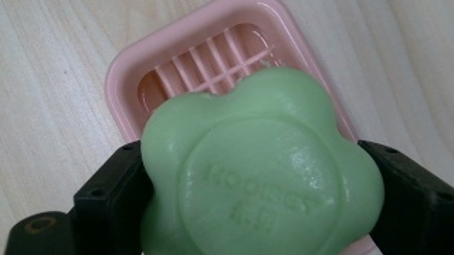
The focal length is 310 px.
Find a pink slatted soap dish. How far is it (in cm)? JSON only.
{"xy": [207, 58], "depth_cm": 14.3}
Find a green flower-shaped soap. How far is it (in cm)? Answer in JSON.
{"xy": [260, 194], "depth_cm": 6.9}
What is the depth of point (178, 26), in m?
0.126
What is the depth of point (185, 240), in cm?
7.2
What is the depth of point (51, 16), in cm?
16.2
